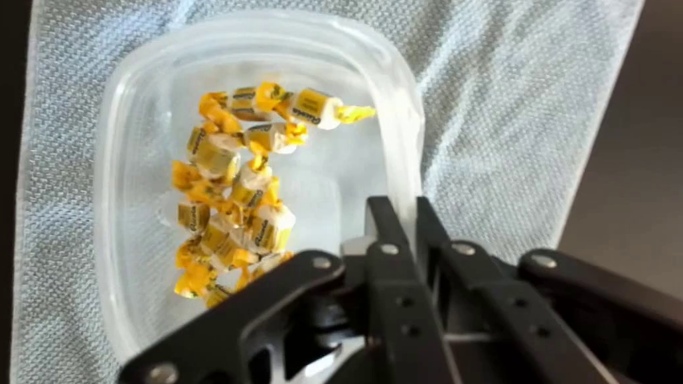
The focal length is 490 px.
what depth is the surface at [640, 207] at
43 cm
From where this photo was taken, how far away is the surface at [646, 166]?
42 cm
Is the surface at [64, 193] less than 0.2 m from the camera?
No
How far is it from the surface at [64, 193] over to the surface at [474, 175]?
30 cm
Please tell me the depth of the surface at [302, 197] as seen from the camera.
35 cm
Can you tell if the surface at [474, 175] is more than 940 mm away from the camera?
No
